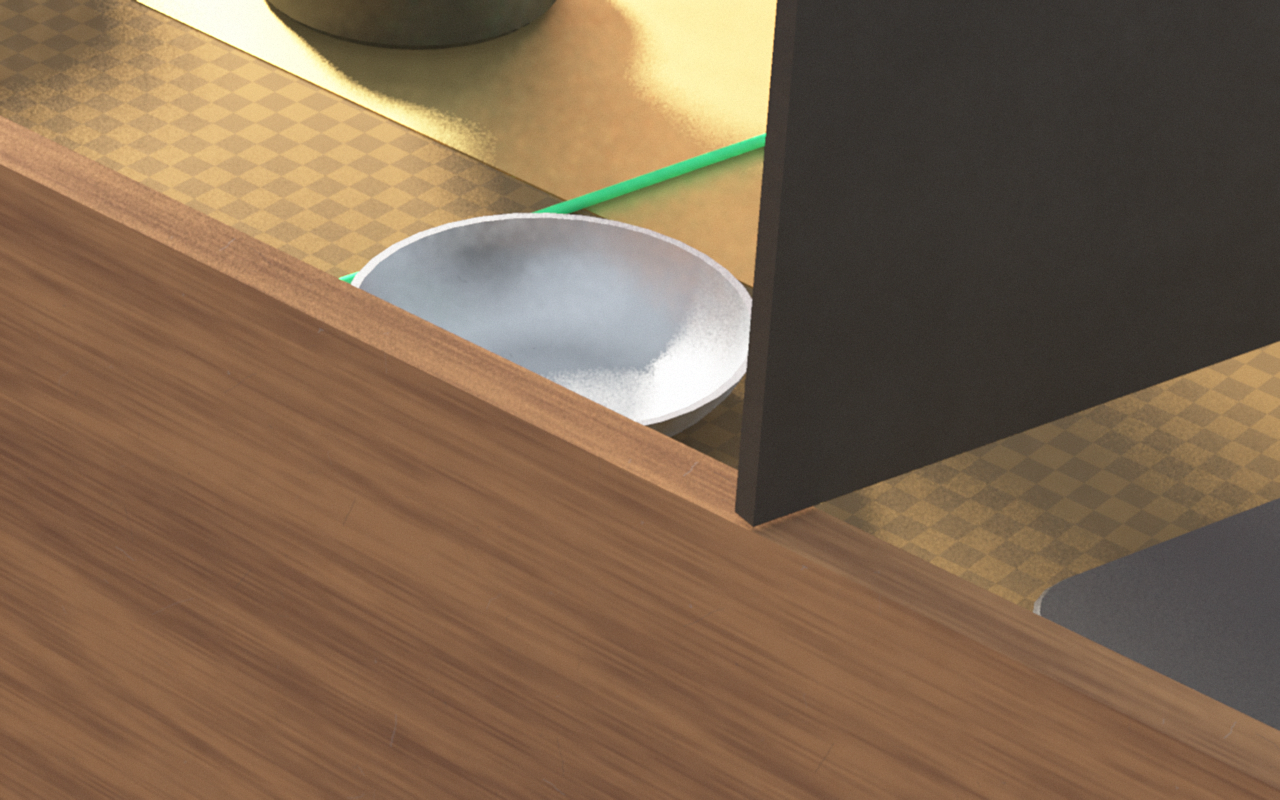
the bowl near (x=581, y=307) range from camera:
1413 millimeters.
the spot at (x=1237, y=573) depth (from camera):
1301 millimeters.
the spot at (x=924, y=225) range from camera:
1044 millimeters.
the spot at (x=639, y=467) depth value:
1086 millimeters.
